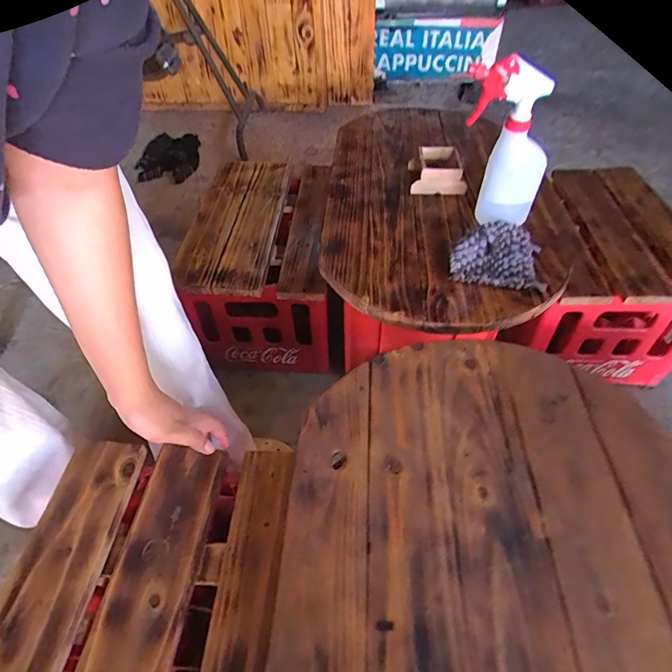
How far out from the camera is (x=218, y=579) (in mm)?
446

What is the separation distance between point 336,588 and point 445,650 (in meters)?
0.095

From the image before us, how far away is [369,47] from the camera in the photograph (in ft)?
4.740

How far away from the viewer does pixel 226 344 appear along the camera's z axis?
0.874m

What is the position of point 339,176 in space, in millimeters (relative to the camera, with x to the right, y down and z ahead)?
(6, -287, 750)

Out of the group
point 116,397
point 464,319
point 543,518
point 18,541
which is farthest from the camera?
point 18,541

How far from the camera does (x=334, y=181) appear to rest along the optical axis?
753 millimetres

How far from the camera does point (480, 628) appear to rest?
33.0 centimetres

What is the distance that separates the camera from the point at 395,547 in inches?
14.62

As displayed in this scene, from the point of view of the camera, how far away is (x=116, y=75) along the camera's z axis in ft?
0.973

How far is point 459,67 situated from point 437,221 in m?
1.083

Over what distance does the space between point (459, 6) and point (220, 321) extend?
4.486ft

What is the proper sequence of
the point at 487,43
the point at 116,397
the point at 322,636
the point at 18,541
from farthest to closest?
1. the point at 487,43
2. the point at 18,541
3. the point at 116,397
4. the point at 322,636

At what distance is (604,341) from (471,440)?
0.576 meters

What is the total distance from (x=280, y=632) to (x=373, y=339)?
522 mm

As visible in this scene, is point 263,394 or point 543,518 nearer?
point 543,518

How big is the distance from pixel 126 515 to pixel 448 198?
651 mm

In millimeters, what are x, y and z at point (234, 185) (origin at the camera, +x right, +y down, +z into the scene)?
(-221, -329, 911)

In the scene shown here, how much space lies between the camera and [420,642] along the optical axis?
326 millimetres

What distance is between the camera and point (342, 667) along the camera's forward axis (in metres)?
0.317

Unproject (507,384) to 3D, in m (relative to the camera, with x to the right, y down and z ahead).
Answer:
(0.196, 0.056, 0.477)

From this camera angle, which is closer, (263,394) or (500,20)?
(263,394)

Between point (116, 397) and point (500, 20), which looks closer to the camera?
point (116, 397)
